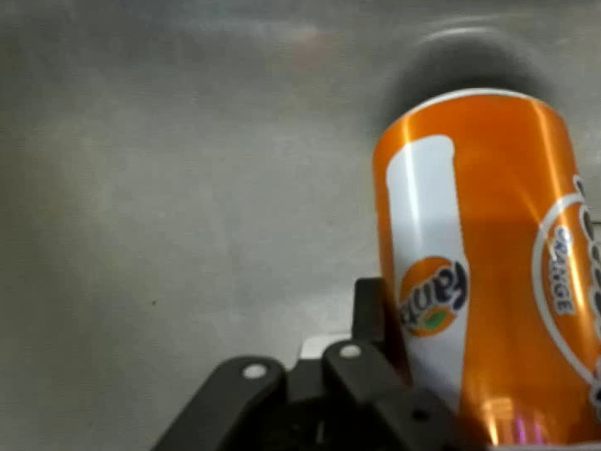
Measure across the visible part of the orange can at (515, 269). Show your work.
Physical size ~ 5.2 cm
Edges: (388, 295), (598, 253)
Size in the image = sqrt((598 - 388)**2 + (295 - 253)**2) = 214 px
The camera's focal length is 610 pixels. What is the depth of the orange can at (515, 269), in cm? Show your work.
Depth = focal length * physical size / size in the image = 610 * 5.2 / 214 = 14.8 cm
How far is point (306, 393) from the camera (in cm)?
11.8
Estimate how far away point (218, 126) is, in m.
0.178
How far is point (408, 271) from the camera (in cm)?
14.8
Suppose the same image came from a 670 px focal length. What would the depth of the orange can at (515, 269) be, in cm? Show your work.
Depth = focal length * physical size / size in the image = 670 * 5.2 / 214 = 16.3 cm
